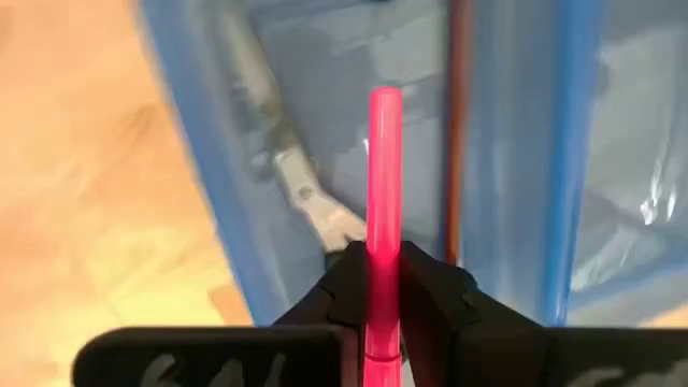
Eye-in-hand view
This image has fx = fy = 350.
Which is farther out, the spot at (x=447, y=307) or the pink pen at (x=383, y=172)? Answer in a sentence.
Of the spot at (x=447, y=307) and the pink pen at (x=383, y=172), the more remote from the camera is the pink pen at (x=383, y=172).

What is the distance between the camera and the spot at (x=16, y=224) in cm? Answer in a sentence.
The spot at (x=16, y=224) sits 15.0 centimeters from the camera.

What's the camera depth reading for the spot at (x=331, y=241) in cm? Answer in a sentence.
From the lens, the spot at (x=331, y=241) is about 17.4 centimeters away.

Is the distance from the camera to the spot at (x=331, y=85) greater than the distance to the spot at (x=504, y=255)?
no

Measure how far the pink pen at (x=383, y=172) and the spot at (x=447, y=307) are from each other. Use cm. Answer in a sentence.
The vector from the pink pen at (x=383, y=172) to the spot at (x=447, y=307) has a length of 4.2 centimeters.

